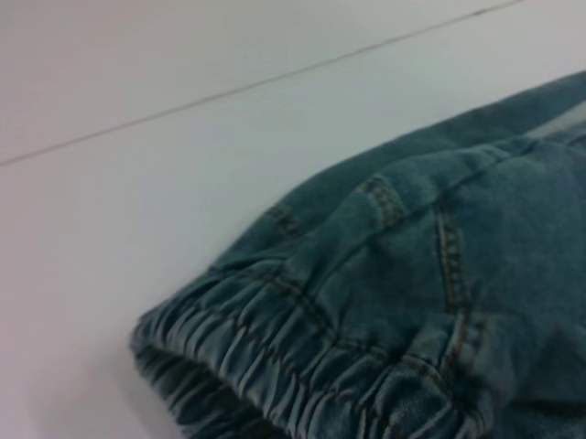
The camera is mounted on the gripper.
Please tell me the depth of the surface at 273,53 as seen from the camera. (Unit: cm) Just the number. 47.1
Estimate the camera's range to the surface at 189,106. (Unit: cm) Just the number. 40.6
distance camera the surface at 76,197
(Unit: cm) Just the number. 33.1
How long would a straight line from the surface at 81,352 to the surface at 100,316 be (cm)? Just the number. 2.0
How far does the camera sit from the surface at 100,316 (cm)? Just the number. 26.9
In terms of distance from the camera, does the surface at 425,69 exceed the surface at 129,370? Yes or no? Yes
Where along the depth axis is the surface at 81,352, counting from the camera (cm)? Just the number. 25.5
